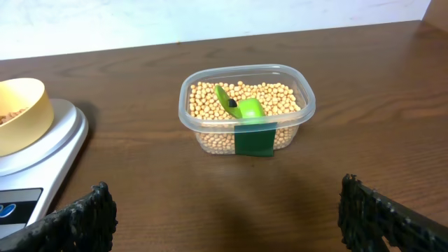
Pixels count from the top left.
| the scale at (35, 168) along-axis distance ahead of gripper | 15.5 centimetres |
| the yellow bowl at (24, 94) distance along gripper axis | 23.4 centimetres |
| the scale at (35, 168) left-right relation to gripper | left |
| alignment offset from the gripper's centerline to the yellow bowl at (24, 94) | left 28.2 centimetres, down 2.3 centimetres |
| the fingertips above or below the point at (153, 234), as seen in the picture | above |
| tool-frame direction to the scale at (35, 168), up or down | down |
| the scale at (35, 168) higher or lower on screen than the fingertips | higher |
